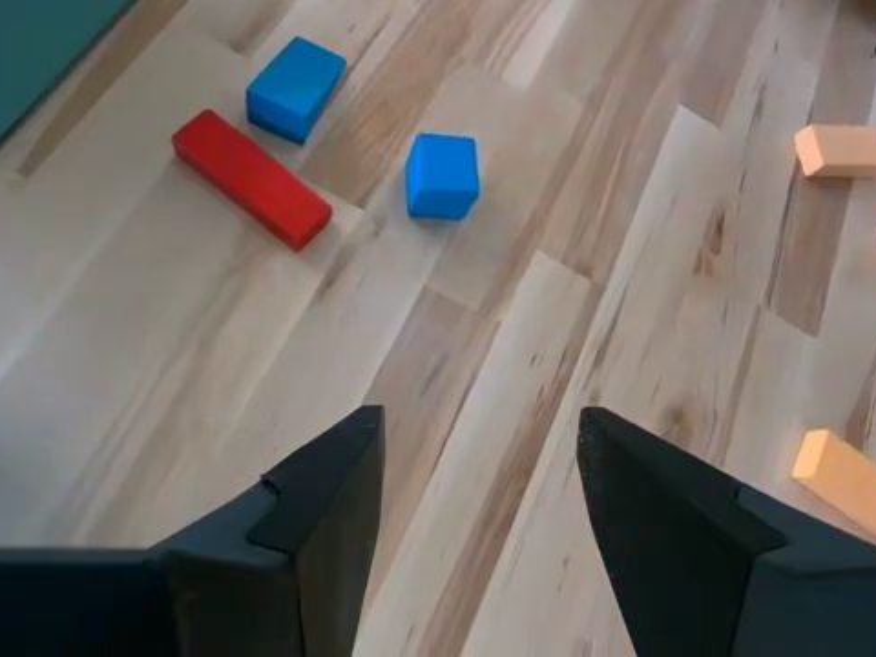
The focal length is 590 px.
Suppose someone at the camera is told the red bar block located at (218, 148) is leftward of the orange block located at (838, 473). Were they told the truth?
Yes.
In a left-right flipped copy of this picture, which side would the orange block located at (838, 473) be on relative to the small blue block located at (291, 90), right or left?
Left.
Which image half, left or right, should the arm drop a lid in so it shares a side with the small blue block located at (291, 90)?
Left.
